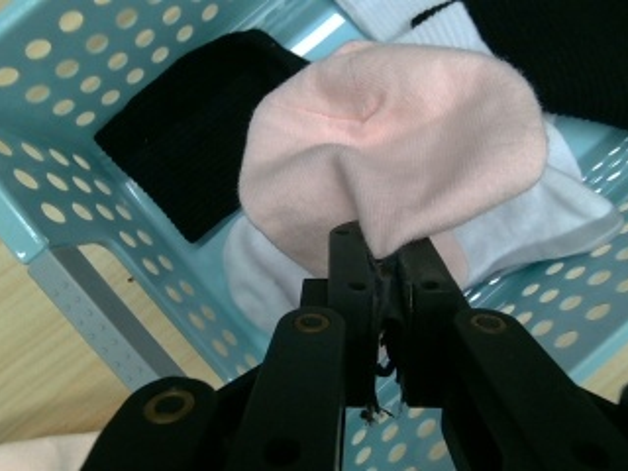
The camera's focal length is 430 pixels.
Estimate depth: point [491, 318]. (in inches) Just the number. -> 2.9
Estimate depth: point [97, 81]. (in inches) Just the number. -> 7.3
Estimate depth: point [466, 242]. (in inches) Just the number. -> 7.7
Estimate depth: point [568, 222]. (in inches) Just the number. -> 7.0
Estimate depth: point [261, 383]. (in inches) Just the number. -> 2.3
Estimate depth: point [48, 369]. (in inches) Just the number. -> 8.9
